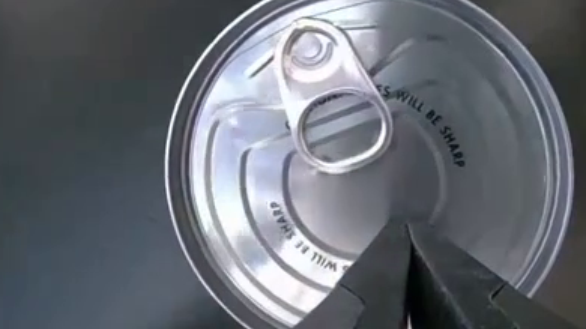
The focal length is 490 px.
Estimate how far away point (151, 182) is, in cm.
13.4
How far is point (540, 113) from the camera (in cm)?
12.0
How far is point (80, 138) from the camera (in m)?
0.13
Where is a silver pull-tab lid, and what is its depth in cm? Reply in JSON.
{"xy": [319, 66], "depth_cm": 11.8}
